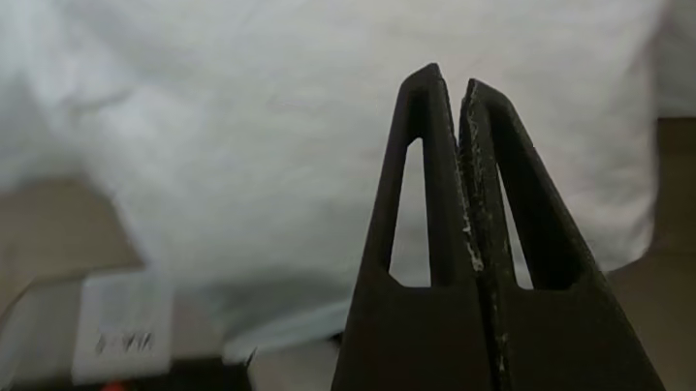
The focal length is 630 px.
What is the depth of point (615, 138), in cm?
28.9
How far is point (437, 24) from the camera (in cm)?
26.7
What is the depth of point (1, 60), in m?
0.324
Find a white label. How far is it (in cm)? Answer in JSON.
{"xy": [122, 347], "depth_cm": 59.8}
